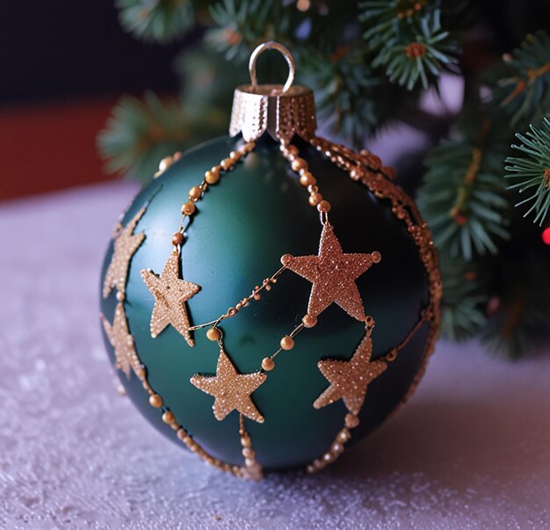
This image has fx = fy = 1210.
What's the camera's distance to the glittered gold star near [332, 275]? Use millimetres.
Answer: 276 millimeters
I'd like to know the width of the evergreen sprig near [466, 194]. Use millimetres.
Answer: 24 millimeters
How wide does the hand have to open to take the glittered gold star near [332, 275]? Use millimetres.
Answer: 20 millimeters
